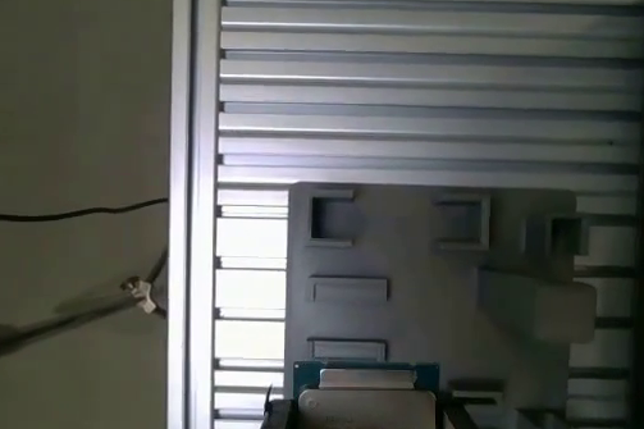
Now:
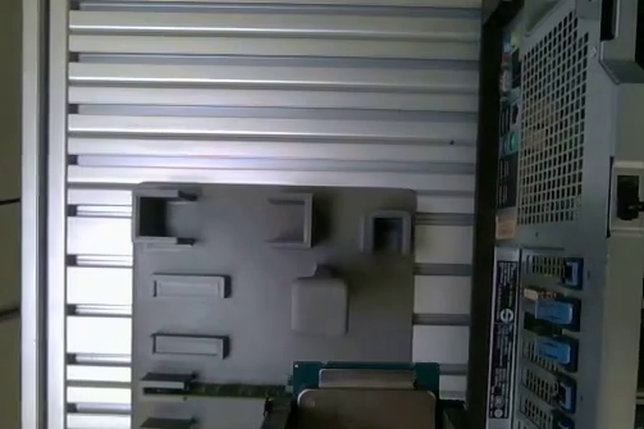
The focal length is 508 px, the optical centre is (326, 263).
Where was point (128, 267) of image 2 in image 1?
[280, 269]
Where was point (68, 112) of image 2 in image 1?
[218, 110]
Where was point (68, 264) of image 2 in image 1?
[216, 267]
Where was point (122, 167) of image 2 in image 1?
[274, 167]
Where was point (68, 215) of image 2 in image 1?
[217, 216]
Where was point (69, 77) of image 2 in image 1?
[220, 75]
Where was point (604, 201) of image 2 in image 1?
out of view
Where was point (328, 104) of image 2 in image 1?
[487, 103]
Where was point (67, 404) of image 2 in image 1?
[213, 410]
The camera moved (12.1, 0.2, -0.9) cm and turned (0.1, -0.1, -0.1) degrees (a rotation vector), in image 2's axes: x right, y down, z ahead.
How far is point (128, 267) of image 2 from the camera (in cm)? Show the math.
In image 1: (280, 269)
Lens distortion: small
Without the rotation = (280, 269) rotated by (-0.1, 0.1, 0.1) degrees = (281, 270)
Parallax in x = 281 − 128 = 153 px
Pixels from centre = 281 − 326 = -45 px
Depth = (focal length × move right − pixels from centre × move ahead) / parallax = (508 × 12.1 − (-45) × (-0.9)) / 153 = (6146.8 − 40.5) / 153 = 6106.3 / 153 = 39.9 cm
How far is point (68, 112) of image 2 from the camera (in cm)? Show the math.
In image 1: (218, 110)
Lens distortion: small
Without the rotation = (218, 110) rotated by (-0.1, 0.1, 0.1) degrees = (219, 111)
Parallax in x = 219 − 68 = 151 px
Pixels from centre = 219 − 326 = -107 px
Depth = (focal length × move right − pixels from centre × move ahead) / parallax = (508 × 12.1 − (-107) × (-0.9)) / 151 = (6146.8 − 96.3) / 151 = 6050.5 / 151 = 40.1 cm
